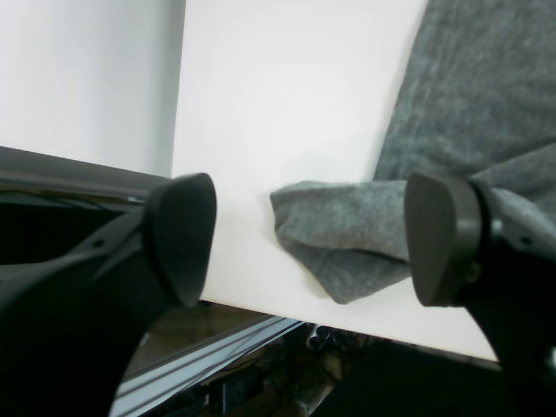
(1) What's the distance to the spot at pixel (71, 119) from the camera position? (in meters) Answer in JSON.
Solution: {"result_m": 0.461}
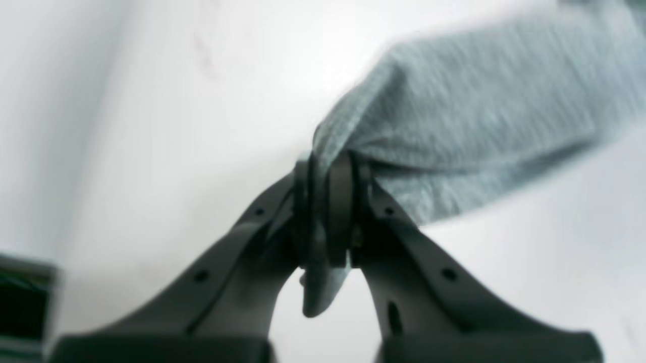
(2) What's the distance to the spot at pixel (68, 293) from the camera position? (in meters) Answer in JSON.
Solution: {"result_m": 0.288}
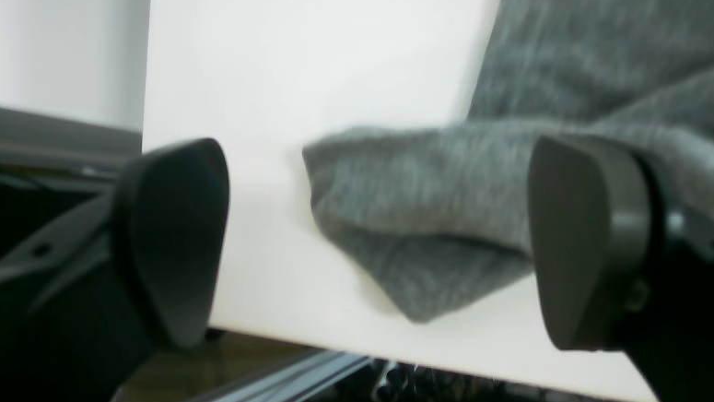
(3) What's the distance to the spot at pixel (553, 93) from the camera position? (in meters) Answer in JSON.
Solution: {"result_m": 0.204}
